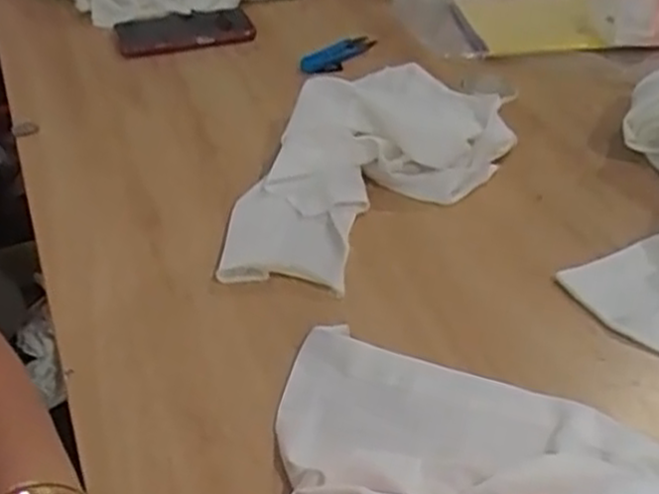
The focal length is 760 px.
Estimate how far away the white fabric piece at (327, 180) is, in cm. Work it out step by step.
Edges: (218, 280), (461, 92)
Physical size: about 27.6 cm
Size in the image = sqrt((461 - 218)^2 + (280 - 92)^2) = 307 px
Distance = focal length * physical size / size in the image = 760 * 27.6 / 307 = 68.3 cm
